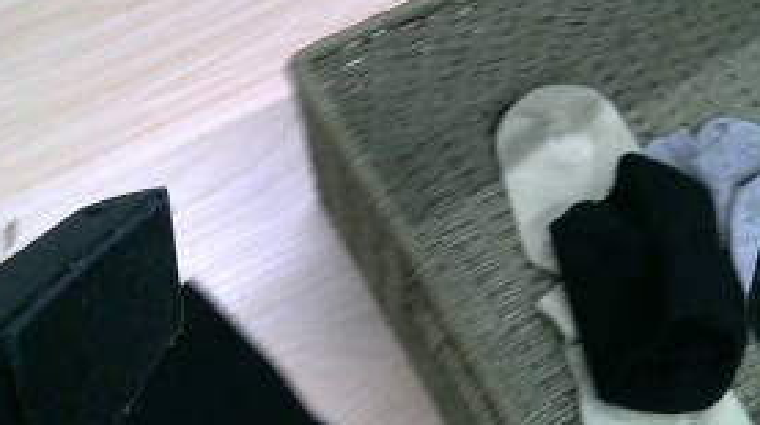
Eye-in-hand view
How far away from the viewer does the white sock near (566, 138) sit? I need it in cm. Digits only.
33.2
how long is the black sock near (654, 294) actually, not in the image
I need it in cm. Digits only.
11.7
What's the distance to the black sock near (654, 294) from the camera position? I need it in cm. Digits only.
25.5
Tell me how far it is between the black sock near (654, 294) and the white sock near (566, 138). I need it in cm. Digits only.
11.0
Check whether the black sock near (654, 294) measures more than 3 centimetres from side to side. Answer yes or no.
Yes.
